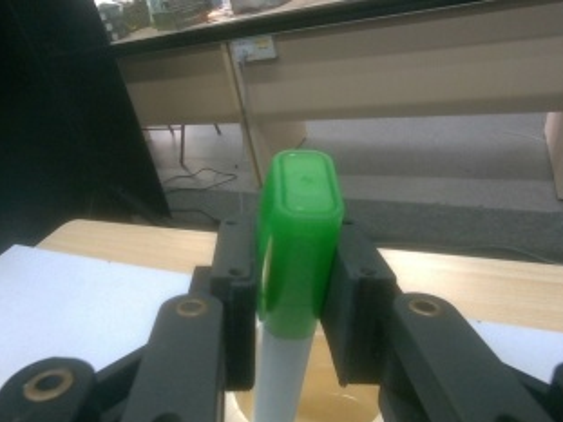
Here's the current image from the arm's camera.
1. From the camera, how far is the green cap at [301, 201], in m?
~0.08 meters
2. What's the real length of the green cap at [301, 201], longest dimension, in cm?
~5 centimeters
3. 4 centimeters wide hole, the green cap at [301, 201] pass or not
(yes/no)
Yes
